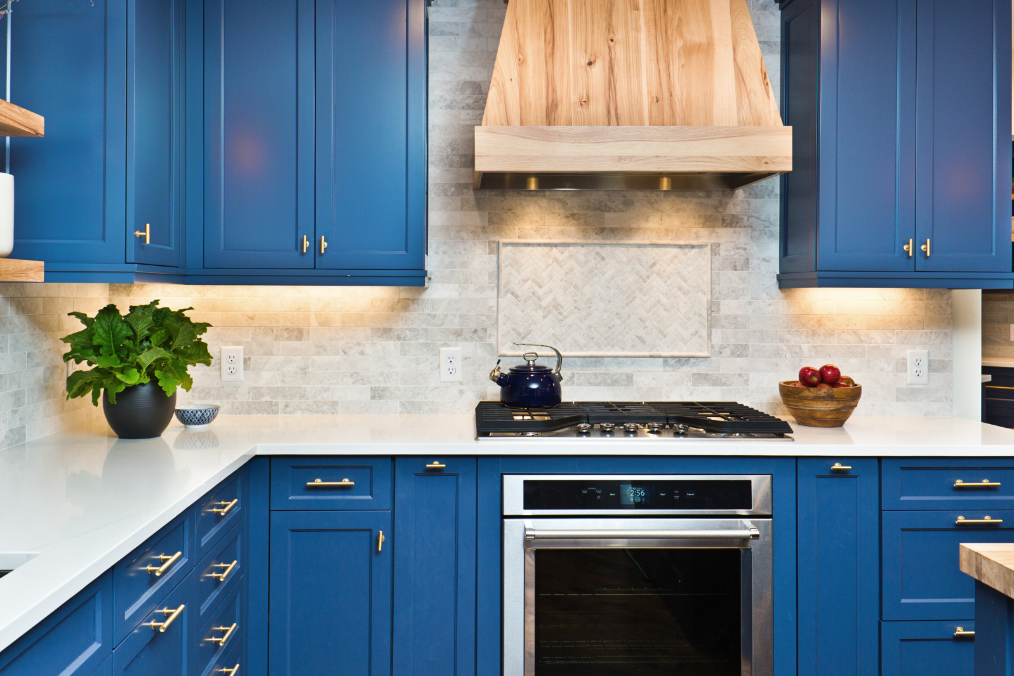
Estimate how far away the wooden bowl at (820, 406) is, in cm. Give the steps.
Edges: (778, 389), (861, 393)
True size ≈ 27.7 cm
Apparent size = √((861 - 778)² + (393 - 389)²) = 83 px
Focal length ≈ 790 px
Depth = focal length × true size / apparent size = 790 × 27.7 / 83 = 263.7 cm
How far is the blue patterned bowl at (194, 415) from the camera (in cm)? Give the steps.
Edges: (175, 412), (219, 409)
True size ≈ 14.7 cm
Apparent size = √((219 - 175)² + (412 - 409)²) = 44 px
Depth = focal length × true size / apparent size = 790 × 14.7 / 44 = 263.9 cm
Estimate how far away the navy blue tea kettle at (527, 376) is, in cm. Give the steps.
Edges: (489, 377), (561, 377)
True size ≈ 24.7 cm
Apparent size = 561 - 489 = 72 px
Depth = focal length × true size / apparent size = 790 × 24.7 / 72 = 271.0 cm
